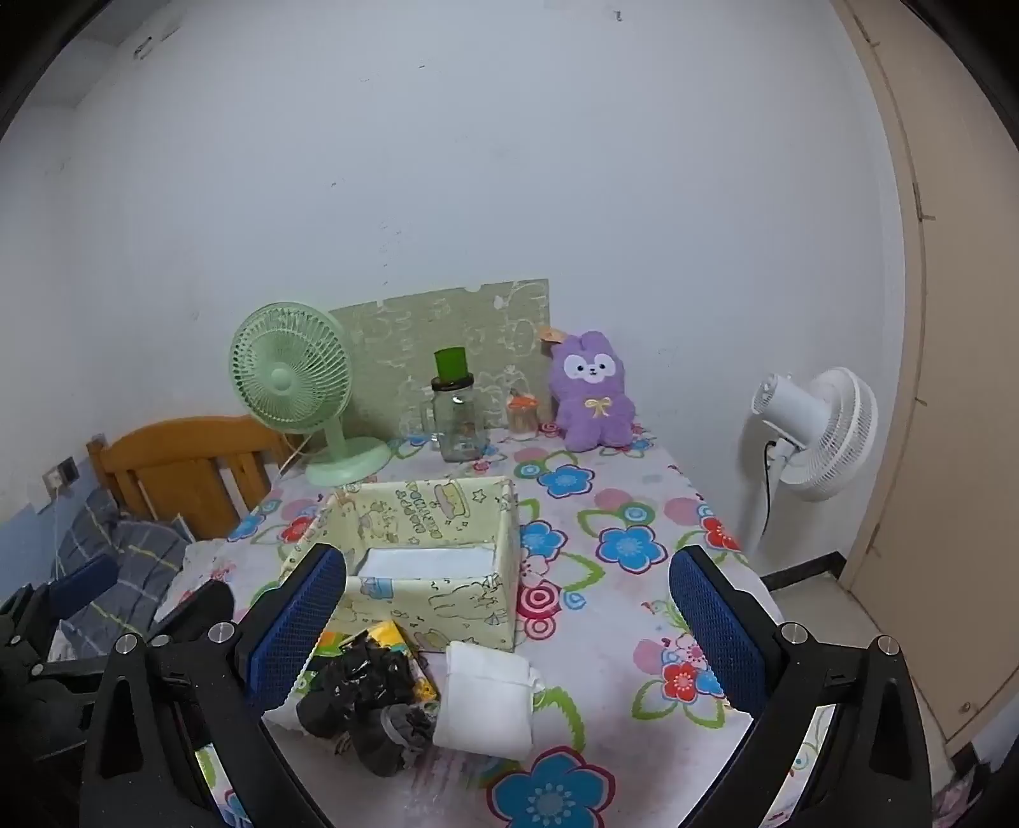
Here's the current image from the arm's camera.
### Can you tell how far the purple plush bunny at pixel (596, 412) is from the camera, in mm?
632 mm.

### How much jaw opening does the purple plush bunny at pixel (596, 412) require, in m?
0.12 m.

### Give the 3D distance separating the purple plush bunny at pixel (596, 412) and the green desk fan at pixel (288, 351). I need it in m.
0.49 m.

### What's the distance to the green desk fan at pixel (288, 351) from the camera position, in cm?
50 cm.

